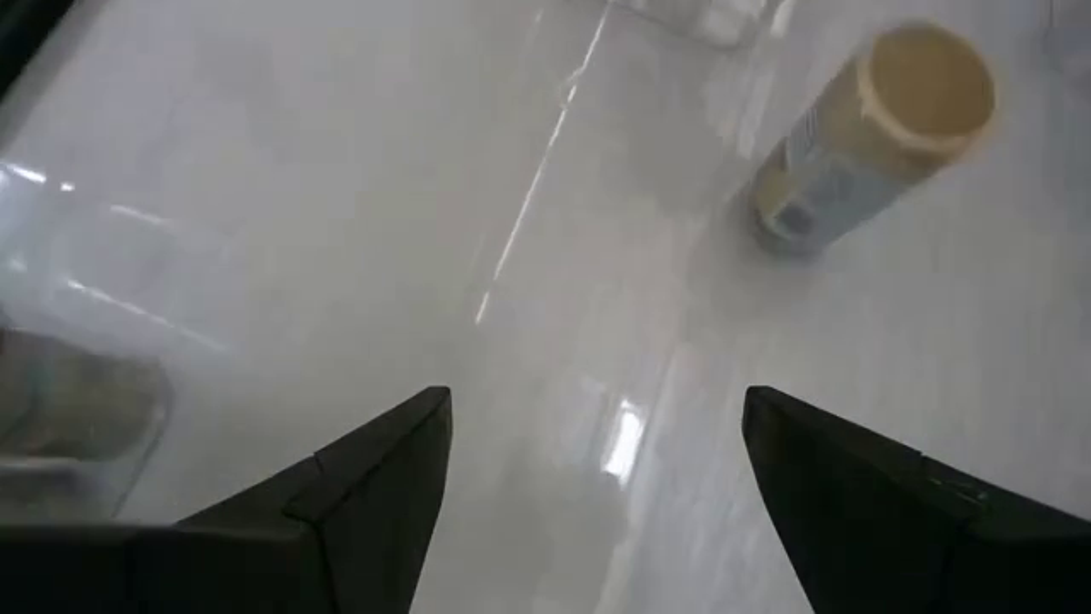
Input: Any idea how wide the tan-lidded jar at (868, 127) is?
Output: The tan-lidded jar at (868, 127) has a width of 53mm.
